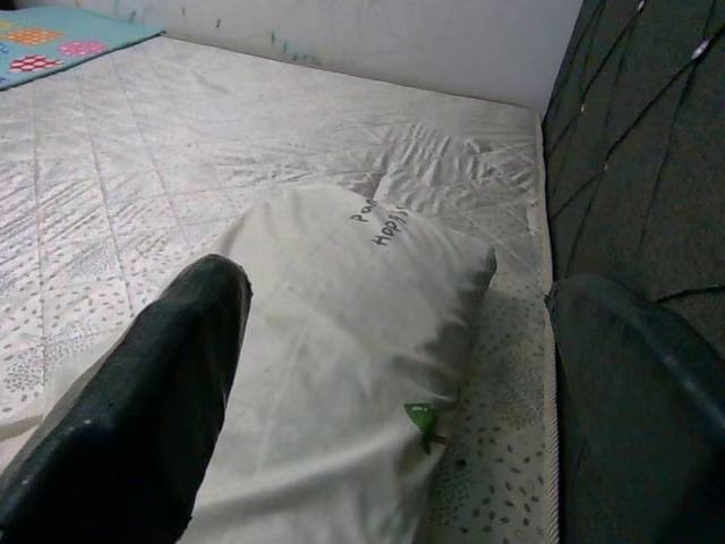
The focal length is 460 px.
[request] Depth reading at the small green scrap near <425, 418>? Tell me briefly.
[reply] Along the camera's viewing axis, the small green scrap near <425, 418> is 14.0 inches out.
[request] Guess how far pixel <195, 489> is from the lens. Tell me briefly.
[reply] Pixel <195, 489> is at a depth of 3.0 inches.
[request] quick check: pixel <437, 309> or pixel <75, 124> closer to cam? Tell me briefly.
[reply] In the comparison between pixel <437, 309> and pixel <75, 124>, the closer to the camera is pixel <437, 309>.
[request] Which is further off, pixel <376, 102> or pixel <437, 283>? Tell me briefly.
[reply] Between pixel <376, 102> and pixel <437, 283>, the one lying at greater depth is pixel <376, 102>.
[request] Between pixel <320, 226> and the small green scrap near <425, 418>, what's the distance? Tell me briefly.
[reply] Pixel <320, 226> and the small green scrap near <425, 418> are 9.8 inches apart.
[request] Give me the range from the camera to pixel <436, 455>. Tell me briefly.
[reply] The depth of pixel <436, 455> is 13.9 inches.
